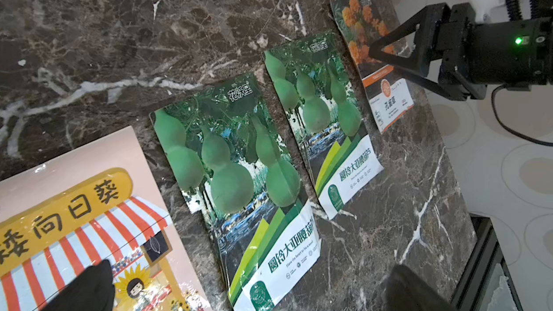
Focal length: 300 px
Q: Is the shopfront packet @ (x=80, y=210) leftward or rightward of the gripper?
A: left
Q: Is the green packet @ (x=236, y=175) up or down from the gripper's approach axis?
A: down
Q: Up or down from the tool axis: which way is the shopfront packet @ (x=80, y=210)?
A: down
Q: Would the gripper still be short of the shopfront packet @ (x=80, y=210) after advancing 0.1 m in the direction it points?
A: no
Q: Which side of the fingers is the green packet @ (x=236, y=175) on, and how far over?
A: left by 0.007 m
